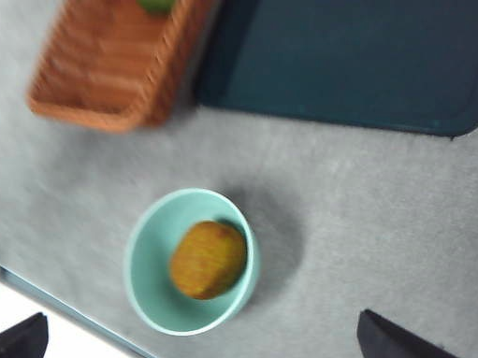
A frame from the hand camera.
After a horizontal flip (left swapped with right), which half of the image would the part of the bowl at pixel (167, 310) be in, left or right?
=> right
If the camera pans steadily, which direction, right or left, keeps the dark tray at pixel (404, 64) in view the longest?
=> right
